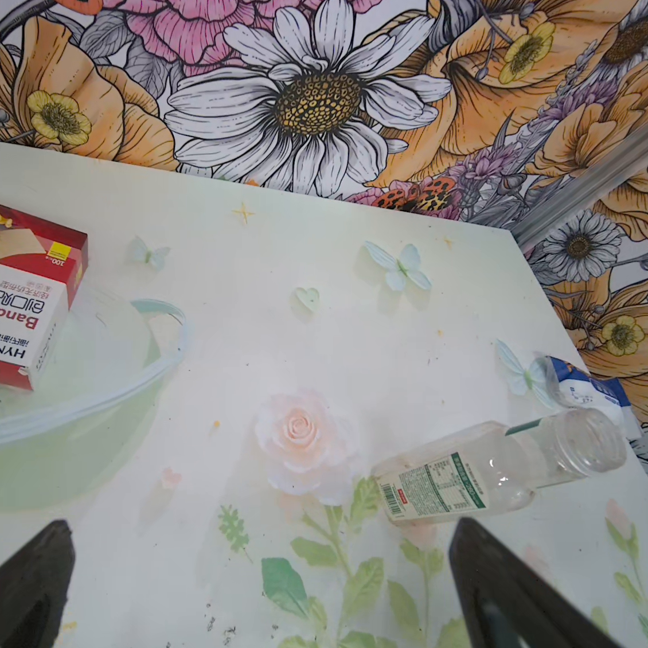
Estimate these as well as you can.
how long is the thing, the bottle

Around 19.4 centimetres.

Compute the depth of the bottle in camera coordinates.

Around 29.4 centimetres.

